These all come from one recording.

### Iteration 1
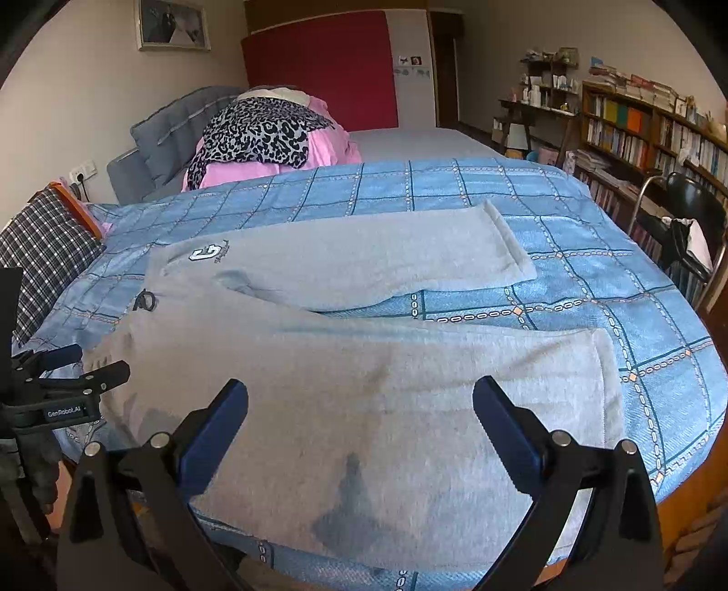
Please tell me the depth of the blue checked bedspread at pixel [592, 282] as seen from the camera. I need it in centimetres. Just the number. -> 32.1

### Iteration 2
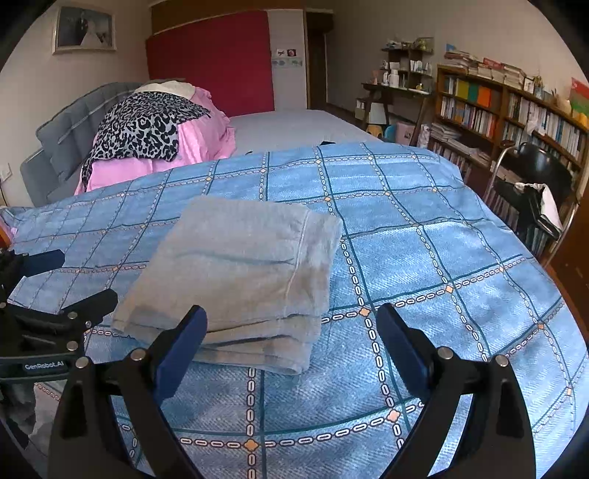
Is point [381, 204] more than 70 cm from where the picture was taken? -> no
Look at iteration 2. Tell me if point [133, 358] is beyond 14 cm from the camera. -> no
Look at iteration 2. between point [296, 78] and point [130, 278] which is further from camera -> point [296, 78]
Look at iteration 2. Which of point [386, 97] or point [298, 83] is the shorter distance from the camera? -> point [386, 97]
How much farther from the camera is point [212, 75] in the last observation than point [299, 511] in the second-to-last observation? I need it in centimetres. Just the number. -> 223.3
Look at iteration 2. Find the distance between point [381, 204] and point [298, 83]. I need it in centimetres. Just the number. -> 363.3
